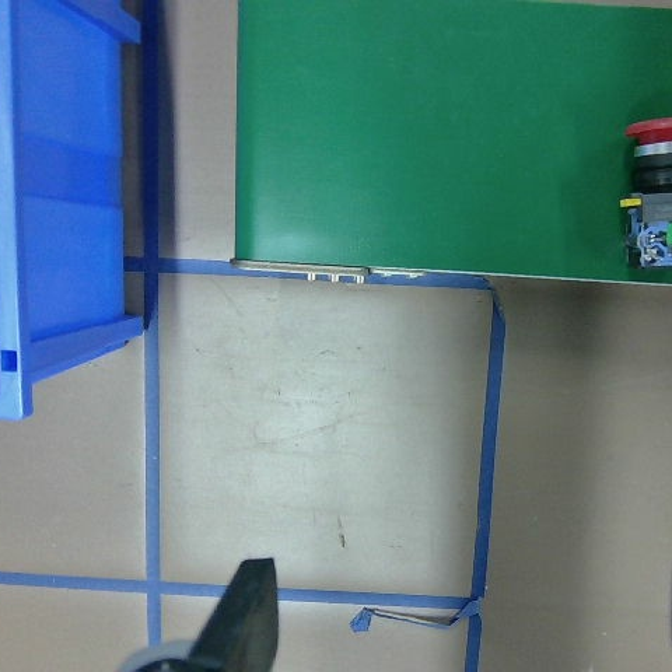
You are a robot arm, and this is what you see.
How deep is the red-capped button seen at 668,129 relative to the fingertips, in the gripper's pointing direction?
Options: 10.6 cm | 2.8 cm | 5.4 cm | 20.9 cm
20.9 cm
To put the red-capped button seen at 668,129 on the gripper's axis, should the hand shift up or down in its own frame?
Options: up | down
up
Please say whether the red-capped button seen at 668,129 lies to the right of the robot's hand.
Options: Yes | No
Yes
